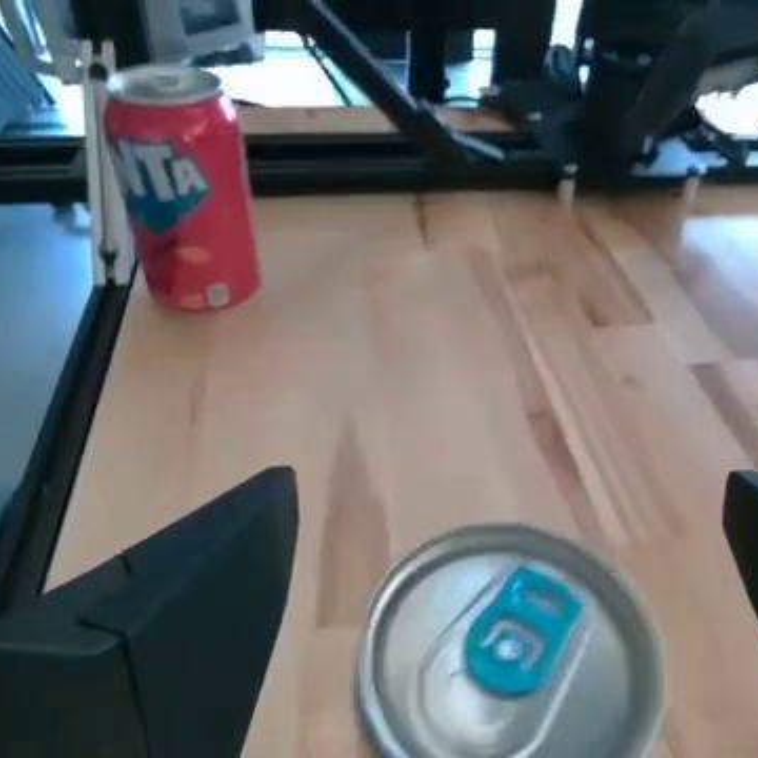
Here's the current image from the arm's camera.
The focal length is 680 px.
In pixel coordinates where y counts downward from the top row, which of the silver can at (508, 660) or the red can at (171, 125) has the larger y value?
=> the silver can
If someone behind the camera can't find the red can at (171, 125), should I say check to the right or left of the silver can at (508, 660)?
=> left
Pulled directly away from the camera, would the red can at (171, 125) lead the way ahead of the silver can at (508, 660)?
=> yes
Which side of the red can at (171, 125) do I nudge, right or left, so it ends up farther from the middle of the image?
=> right
If you slide a card upward over the picture from the bottom, which of the red can at (171, 125) or the silver can at (508, 660) disappears later?
=> the red can
If the camera focused exactly on the silver can at (508, 660), would the red can at (171, 125) be blurred because it lies behind the focus or in front of the focus?
=> behind the focus
